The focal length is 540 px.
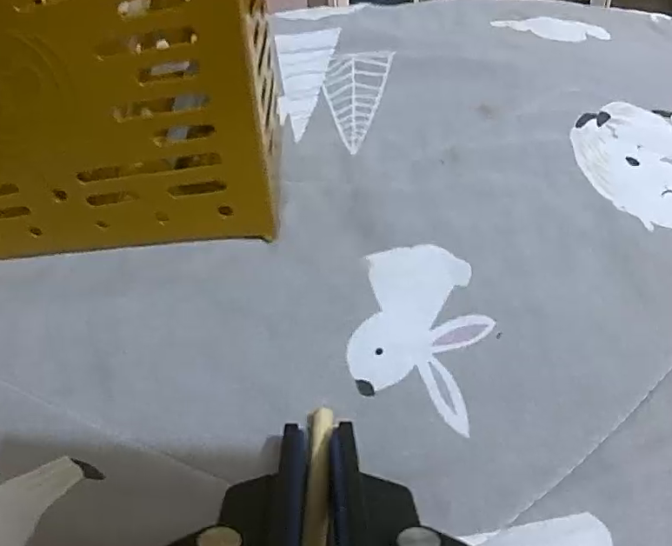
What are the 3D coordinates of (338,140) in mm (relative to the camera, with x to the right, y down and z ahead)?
(1, -55, 218)

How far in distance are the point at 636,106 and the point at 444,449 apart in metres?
0.21

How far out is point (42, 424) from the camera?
134 millimetres

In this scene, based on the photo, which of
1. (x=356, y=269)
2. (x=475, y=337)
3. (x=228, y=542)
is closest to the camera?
(x=228, y=542)

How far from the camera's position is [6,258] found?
0.18m

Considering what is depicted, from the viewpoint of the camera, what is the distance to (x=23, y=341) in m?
0.15

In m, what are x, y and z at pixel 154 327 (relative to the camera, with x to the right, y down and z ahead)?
(-0.056, 0.016, 0.157)

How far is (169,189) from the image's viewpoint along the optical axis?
0.17 m

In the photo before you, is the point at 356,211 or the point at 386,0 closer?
the point at 356,211

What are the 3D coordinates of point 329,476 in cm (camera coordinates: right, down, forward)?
(-0.1, 4.5, 11.4)

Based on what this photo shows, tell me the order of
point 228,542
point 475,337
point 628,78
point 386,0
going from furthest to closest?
point 386,0 > point 628,78 > point 475,337 > point 228,542

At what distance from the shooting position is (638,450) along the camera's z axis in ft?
0.40

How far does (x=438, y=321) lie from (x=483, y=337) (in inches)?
0.55

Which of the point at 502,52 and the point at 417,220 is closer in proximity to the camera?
the point at 417,220

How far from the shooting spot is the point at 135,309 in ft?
0.53

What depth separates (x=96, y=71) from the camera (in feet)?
0.44

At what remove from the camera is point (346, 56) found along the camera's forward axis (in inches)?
10.46

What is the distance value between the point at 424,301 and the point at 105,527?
0.11 m

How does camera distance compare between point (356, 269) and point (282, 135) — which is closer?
point (356, 269)

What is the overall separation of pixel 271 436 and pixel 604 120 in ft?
0.68

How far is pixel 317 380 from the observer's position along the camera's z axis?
14.2 cm

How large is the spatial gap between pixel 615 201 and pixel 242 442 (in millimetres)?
160
